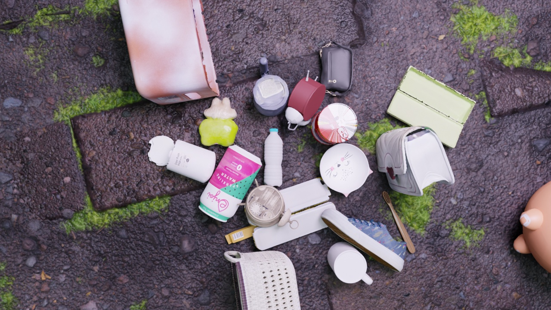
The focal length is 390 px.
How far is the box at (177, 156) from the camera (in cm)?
91.8
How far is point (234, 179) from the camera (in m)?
0.87
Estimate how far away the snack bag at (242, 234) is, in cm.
94.8
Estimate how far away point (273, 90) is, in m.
0.87
